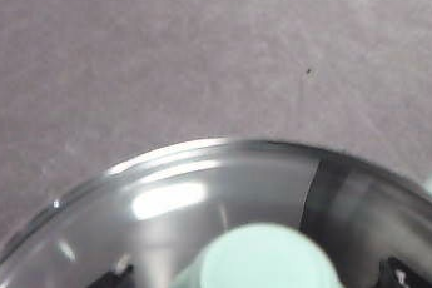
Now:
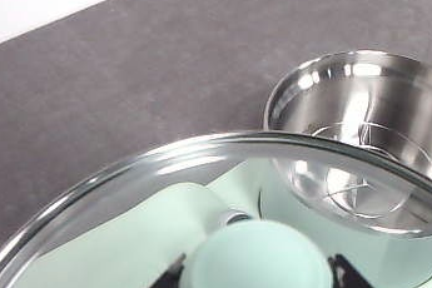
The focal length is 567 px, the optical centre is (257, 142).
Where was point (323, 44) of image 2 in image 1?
[143, 121]
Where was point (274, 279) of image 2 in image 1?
moved
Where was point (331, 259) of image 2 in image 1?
on the gripper
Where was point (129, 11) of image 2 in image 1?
out of view
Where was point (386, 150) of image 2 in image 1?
out of view
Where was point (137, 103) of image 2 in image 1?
out of view
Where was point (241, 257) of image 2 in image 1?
moved
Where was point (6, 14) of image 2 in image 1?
out of view
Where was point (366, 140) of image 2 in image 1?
out of view
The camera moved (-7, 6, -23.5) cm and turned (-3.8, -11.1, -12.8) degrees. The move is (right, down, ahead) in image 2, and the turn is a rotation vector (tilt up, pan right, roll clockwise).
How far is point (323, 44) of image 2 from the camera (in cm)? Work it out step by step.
Match in image 1: (143, 121)
Lens distortion: small
Corrected for the turn = (143, 121) rotated by (3.8, 11.1, 12.8) degrees = (265, 72)
Disparity in x = 265 - 323 = -58 px
Pixels from centre = 265 - 257 = 8 px
Depth = (focal length × move right - pixels from centre × move ahead) / disparity = (567 × (-7) - 8 × (-23.5)) / (-58) = (-3969 - (-188)) / (-58) = -3781 / (-58) = 65.2 cm
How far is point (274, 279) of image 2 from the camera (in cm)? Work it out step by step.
Match in image 1: it moved, so can't triangulate
Depth ≈ 10.6 cm
